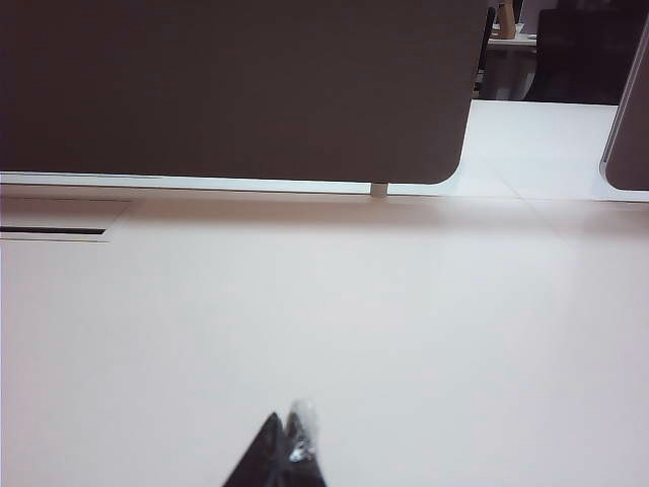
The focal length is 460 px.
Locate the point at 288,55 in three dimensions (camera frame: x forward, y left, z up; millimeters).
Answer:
(532, 48, 215)

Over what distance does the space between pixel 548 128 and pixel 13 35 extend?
1026 mm

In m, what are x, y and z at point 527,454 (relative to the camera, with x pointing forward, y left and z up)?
(0.283, -0.121, -0.130)

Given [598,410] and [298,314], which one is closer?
[598,410]

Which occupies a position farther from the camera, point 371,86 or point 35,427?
point 371,86

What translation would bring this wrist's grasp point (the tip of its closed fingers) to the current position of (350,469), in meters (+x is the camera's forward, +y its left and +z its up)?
(0.173, -0.021, -0.094)

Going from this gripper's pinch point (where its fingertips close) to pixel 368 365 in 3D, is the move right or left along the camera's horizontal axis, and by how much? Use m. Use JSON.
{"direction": "right", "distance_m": 0.038}

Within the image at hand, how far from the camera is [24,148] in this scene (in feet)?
1.924

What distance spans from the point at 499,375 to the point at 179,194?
0.460 meters

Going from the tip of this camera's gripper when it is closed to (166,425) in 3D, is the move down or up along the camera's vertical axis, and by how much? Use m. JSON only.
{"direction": "down", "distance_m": 0.077}

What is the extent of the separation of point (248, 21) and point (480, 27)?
0.259 m

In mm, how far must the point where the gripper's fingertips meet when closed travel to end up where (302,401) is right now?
227

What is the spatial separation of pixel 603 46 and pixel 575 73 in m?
0.219

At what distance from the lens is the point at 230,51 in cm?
52.9

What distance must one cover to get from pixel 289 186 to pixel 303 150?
0.086 m

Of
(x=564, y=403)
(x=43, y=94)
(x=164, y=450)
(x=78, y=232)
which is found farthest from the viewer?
(x=43, y=94)

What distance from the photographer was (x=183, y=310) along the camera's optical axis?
1.294ft

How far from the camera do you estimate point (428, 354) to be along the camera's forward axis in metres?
0.360

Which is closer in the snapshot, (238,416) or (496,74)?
(238,416)

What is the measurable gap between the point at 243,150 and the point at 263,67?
0.106 metres

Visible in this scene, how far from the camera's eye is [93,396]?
1.009ft

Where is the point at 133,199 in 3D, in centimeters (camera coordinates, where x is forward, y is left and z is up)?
(60.0, 25.5, 5.5)

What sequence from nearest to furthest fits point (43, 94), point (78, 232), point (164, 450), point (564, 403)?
point (164, 450)
point (564, 403)
point (78, 232)
point (43, 94)

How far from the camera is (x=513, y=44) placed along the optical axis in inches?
144.16

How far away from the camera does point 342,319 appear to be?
0.395 m

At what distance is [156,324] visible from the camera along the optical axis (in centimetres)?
37.7

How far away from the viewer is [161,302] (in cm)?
40.3
